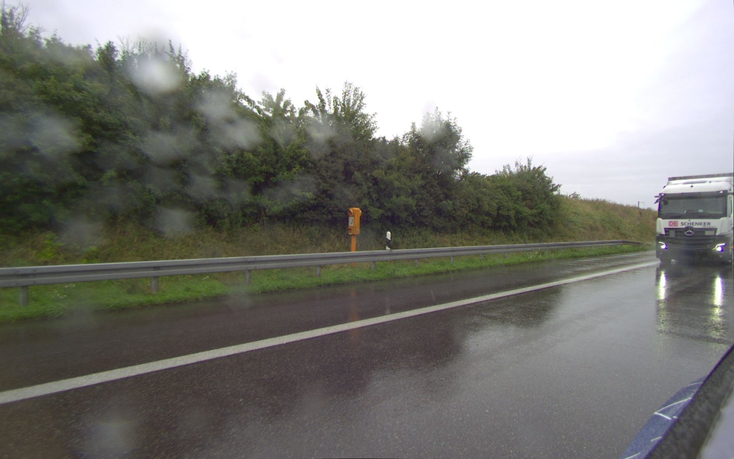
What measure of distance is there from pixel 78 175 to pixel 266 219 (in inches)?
233

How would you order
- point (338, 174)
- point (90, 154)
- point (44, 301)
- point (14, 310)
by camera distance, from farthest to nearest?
point (338, 174)
point (90, 154)
point (44, 301)
point (14, 310)

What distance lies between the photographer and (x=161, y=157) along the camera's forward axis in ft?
38.1

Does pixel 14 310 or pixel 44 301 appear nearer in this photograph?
pixel 14 310

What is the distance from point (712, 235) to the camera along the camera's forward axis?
15.7 meters

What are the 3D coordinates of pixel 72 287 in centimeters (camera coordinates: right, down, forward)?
(-548, 114, 719)

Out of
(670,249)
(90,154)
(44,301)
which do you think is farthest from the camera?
(670,249)

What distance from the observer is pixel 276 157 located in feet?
47.6

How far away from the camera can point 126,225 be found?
1125 centimetres

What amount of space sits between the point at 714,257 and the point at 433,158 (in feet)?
41.8

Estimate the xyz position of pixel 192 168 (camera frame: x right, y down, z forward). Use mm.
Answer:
(-5538, -1785, 12370)

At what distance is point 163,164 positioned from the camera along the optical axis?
12189 mm

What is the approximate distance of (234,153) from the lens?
505 inches

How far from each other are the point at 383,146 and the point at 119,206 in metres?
10.9

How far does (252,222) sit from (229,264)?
5387mm

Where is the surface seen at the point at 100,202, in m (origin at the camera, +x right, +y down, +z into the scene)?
(-7.45, -0.61, 10.80)

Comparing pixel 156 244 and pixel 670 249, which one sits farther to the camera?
pixel 670 249

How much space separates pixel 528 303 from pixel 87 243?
24.7m

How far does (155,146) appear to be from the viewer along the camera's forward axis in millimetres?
10923

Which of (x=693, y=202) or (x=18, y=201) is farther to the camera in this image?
(x=693, y=202)

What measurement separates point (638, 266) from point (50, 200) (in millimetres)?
19937

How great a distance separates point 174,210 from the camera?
1226cm

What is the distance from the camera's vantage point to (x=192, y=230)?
1217cm
